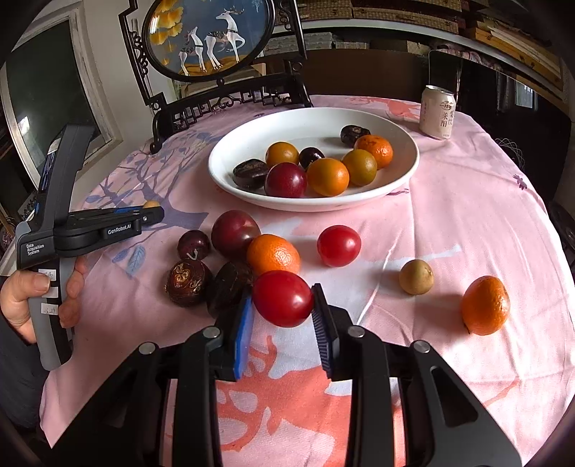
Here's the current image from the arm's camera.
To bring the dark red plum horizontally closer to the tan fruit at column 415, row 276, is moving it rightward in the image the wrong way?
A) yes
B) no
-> B
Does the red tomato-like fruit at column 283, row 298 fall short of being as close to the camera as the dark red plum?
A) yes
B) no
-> B
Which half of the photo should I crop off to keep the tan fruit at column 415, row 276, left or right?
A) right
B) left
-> B
